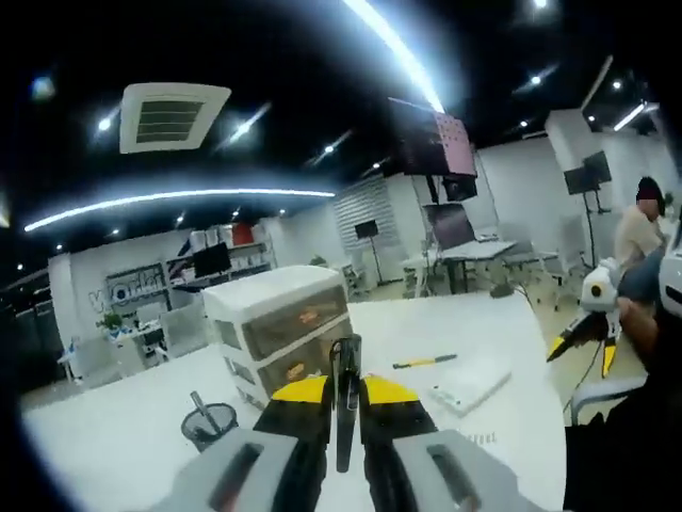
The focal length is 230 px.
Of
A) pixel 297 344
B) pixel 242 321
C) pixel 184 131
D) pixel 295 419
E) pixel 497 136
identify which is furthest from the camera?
pixel 497 136

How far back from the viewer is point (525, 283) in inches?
103.73

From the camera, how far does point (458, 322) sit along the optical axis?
0.574 m

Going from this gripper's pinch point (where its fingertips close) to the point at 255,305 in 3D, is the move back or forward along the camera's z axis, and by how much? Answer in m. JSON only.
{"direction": "forward", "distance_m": 0.165}

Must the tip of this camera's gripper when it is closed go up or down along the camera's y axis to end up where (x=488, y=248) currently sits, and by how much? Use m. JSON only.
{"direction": "up", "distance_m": 0.151}

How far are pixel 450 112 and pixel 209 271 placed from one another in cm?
432.9

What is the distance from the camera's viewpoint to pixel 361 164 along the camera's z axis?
14.565 ft

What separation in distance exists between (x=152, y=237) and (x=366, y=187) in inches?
204.56

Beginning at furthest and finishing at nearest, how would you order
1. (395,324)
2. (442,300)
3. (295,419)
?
(442,300), (395,324), (295,419)

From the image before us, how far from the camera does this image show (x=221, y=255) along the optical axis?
103.63 inches

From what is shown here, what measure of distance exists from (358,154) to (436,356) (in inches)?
165.95

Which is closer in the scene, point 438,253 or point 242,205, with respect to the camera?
point 438,253

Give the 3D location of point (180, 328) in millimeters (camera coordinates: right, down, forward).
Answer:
(-1412, 483, 1505)

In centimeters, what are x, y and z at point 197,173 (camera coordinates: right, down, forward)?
(-228.0, -151.0, 267.9)

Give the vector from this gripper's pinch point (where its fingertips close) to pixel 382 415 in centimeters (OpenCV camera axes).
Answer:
(1.6, 0.2, -5.5)

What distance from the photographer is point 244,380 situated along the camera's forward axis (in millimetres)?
331

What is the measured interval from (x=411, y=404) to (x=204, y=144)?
126.86 inches

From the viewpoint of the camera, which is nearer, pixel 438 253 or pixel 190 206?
pixel 438 253

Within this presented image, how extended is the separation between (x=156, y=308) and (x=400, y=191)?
5.369 metres

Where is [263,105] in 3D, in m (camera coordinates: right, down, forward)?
(-0.918, -1.864, 1.893)

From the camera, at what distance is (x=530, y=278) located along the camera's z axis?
2702 mm

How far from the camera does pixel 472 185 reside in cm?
147.8

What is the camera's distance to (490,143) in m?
3.444

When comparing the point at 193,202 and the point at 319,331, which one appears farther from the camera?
the point at 193,202

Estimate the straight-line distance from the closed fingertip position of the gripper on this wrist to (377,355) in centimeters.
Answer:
43.8

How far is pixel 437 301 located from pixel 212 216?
5.372m

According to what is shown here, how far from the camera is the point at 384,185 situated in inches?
196.41
